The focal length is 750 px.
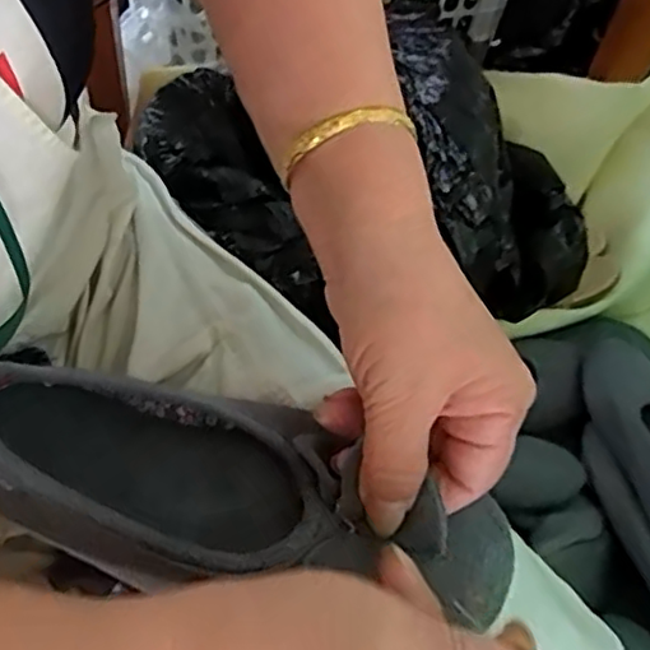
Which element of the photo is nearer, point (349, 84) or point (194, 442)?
point (349, 84)

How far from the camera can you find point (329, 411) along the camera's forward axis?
0.32 meters

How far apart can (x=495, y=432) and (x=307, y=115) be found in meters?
0.14

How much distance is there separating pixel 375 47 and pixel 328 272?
9.5 cm

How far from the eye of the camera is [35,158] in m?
0.25

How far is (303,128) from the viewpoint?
0.31 m

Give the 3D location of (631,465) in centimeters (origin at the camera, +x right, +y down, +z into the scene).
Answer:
(28.1, 13.0, 75.7)

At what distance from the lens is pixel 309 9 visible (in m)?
0.31

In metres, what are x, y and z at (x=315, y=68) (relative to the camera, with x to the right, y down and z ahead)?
(-0.005, -0.106, 0.306)

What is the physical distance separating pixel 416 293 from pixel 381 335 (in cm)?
2.0

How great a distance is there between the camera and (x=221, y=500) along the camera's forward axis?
32.6 centimetres

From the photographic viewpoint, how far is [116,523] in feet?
0.94

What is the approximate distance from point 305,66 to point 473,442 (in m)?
0.16

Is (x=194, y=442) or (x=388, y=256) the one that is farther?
(x=194, y=442)

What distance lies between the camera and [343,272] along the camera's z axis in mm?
301

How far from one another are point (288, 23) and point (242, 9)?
23 mm

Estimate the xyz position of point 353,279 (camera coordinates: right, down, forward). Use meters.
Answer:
(0.010, -0.018, 0.294)

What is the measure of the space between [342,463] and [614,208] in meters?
0.78

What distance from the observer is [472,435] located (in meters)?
0.30

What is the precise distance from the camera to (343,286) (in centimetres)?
30.2
